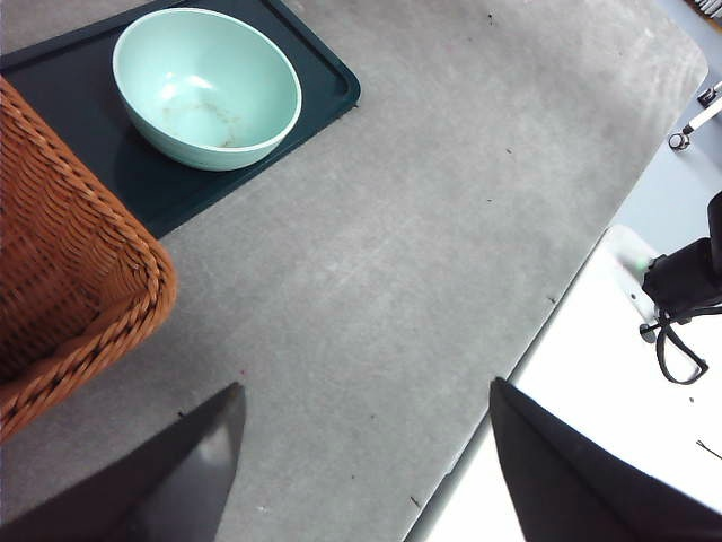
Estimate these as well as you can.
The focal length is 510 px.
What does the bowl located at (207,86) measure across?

0.121 meters

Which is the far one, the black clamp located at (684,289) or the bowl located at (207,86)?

the black clamp

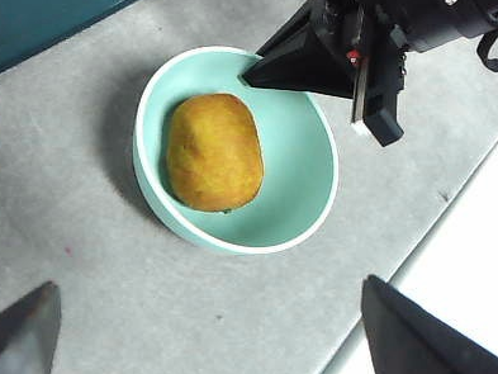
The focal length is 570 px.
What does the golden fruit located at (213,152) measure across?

0.055 meters

